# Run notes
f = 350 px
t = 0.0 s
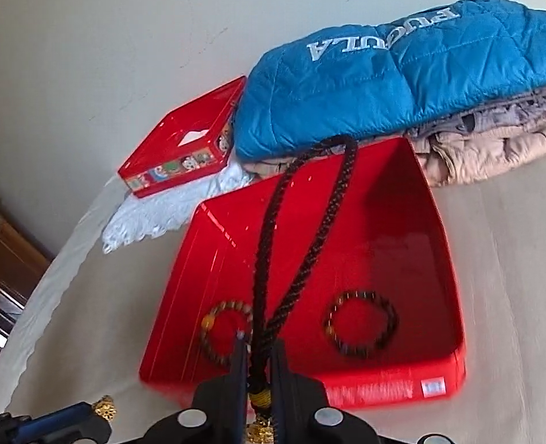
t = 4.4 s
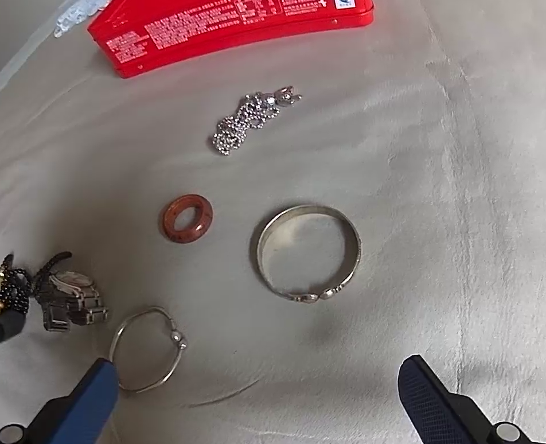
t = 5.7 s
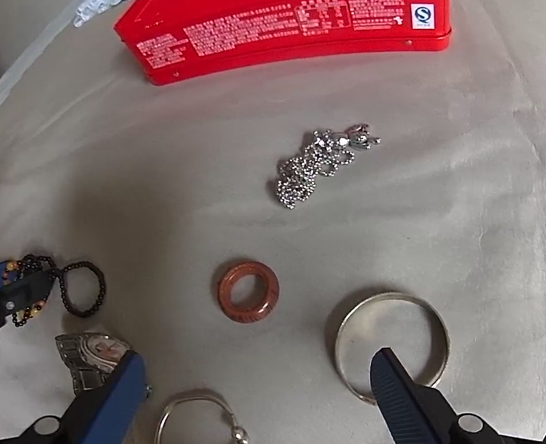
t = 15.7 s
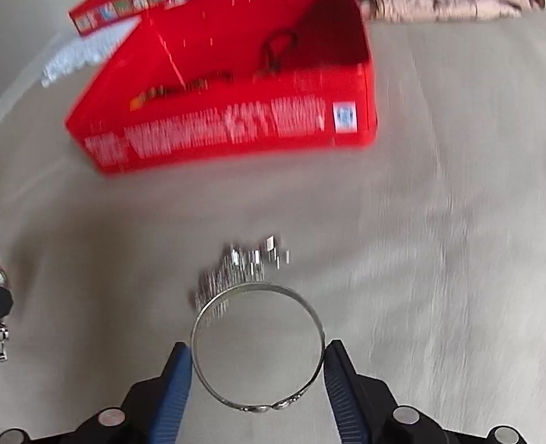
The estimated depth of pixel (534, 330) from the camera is 15 centimeters.
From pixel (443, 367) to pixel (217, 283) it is 14 centimeters.
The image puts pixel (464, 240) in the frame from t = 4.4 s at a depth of 15 centimeters.
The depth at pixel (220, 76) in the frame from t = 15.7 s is 35 centimeters.
